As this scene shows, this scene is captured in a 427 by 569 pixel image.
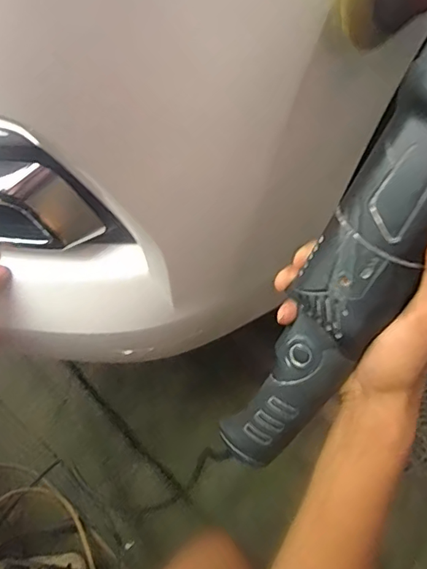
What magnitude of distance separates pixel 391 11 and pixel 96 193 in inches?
10.11

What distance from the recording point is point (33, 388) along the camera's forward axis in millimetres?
967

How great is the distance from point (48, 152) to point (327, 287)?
0.776 ft

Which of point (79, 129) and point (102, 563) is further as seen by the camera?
point (102, 563)

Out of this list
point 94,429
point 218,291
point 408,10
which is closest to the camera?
point 408,10

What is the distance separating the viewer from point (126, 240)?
0.46 meters

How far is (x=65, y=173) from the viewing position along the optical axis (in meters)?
0.40

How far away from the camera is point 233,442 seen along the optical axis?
36.8cm

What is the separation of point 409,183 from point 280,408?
176 mm

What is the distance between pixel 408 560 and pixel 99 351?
0.62m

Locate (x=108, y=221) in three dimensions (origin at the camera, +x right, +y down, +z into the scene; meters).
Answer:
(-0.096, -0.059, 0.445)

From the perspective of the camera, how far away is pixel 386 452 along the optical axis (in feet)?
1.03

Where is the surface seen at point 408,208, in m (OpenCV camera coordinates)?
(0.109, -0.043, 0.269)

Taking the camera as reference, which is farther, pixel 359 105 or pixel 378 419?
pixel 359 105

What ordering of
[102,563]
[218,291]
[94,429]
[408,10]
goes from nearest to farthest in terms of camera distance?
1. [408,10]
2. [218,291]
3. [102,563]
4. [94,429]

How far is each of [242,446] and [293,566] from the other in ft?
0.30

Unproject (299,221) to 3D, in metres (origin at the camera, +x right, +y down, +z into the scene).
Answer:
(0.075, -0.055, 0.420)

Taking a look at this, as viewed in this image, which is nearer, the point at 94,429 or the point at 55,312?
the point at 55,312

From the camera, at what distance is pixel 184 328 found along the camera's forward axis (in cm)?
52.8

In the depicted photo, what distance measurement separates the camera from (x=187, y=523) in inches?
32.19

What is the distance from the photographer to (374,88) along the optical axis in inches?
13.41

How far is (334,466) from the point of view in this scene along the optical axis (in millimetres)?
347

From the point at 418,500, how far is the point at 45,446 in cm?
66.1
